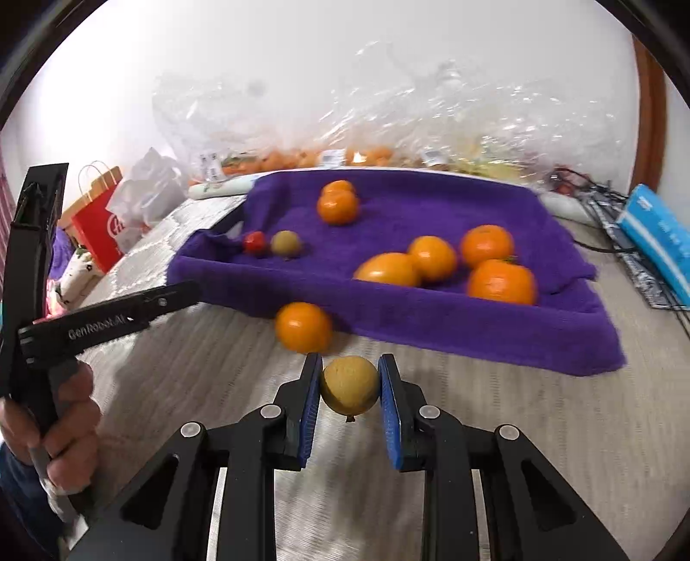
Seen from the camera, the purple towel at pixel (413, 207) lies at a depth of 28.5 cm.
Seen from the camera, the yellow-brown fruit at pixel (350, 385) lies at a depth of 10.1 cm.
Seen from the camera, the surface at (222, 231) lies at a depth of 25.5 cm.
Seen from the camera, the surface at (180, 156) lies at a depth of 35.3 cm.
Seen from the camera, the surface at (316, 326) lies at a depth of 15.1 cm.
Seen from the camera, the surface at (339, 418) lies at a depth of 13.2 cm.
